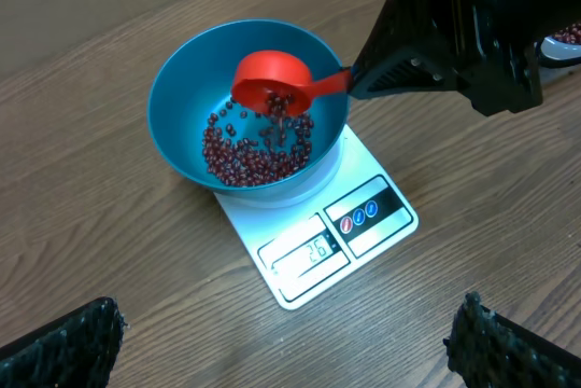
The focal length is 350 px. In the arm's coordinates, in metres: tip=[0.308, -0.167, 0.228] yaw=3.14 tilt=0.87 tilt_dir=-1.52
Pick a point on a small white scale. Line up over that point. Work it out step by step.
Small white scale: pixel (322, 243)
Where the gripper would land: (305, 339)
Offset right in the picture ≈ 0.016 m
Offset up in the picture ≈ 0.083 m
Picture right, in the arm's axes = (cos(yaw), sin(yaw)) = (cos(3.14), sin(3.14)) = (-1.000, 0.002)
Picture up, in the arm's axes = (-sin(yaw), cos(yaw)) = (-0.002, -1.000)
Move = offset right · picture right + offset up · picture up = 0.016 · (-1.000, 0.002) + 0.083 · (-0.002, -1.000) = (-0.016, -0.083) m
Goal = tip + move = (0.308, -0.167) + (-0.016, -0.083) = (0.292, -0.250) m
Distance to move = √((-0.016)² + (-0.083)²) = 0.085 m
Lined up already (within 0.02 m)? 0.085 ≥ 0.02, so no
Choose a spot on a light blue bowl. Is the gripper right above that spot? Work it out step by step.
Light blue bowl: pixel (179, 102)
Where the gripper would land: (305, 339)
Offset right in the picture ≈ -0.112 m
Offset up in the picture ≈ 0.198 m
Picture right, in the arm's axes = (cos(yaw), sin(yaw)) = (cos(3.14), sin(3.14)) = (-1.000, 0.002)
Picture up, in the arm's axes = (-sin(yaw), cos(yaw)) = (-0.002, -1.000)
Move = offset right · picture right + offset up · picture up = -0.112 · (-1.000, 0.002) + 0.198 · (-0.002, -1.000) = (0.112, -0.198) m
Goal = tip + move = (0.308, -0.167) + (0.112, -0.198) = (0.420, -0.365) m
Distance to move = √(0.112² + (-0.198)²) = 0.227 m
Lined up (within 0.02 m)? 0.227 ≥ 0.02, so no
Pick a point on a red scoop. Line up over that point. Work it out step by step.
Red scoop: pixel (273, 80)
Where the gripper would land: (305, 339)
Offset right in the picture ≈ -0.018 m
Offset up in the picture ≈ 0.168 m
Picture right, in the arm's axes = (cos(yaw), sin(yaw)) = (cos(3.14), sin(3.14)) = (-1.000, 0.002)
Picture up, in the arm's axes = (-sin(yaw), cos(yaw)) = (-0.002, -1.000)
Move = offset right · picture right + offset up · picture up = -0.018 · (-1.000, 0.002) + 0.168 · (-0.002, -1.000) = (0.018, -0.168) m
Goal = tip + move = (0.308, -0.167) + (0.018, -0.168) = (0.326, -0.335) m
Distance to move = √(0.018² + (-0.168)²) = 0.169 m
Lined up already (within 0.02 m)? 0.169 ≥ 0.02, so no
